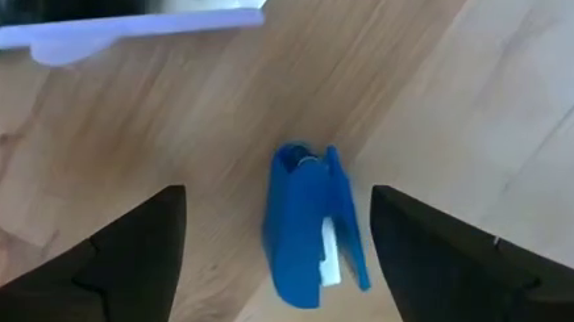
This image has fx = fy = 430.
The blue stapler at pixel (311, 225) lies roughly 0.011m from the fingertips.
